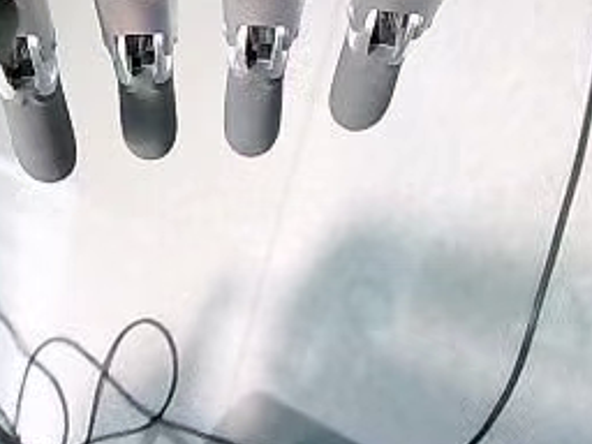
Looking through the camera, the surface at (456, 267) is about 64 cm away.
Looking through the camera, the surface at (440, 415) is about 62 cm away.
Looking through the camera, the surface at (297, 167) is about 78 cm away.
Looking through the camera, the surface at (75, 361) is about 101 cm away.
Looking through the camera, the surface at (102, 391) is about 95 cm away.
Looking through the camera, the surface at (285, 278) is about 76 cm away.
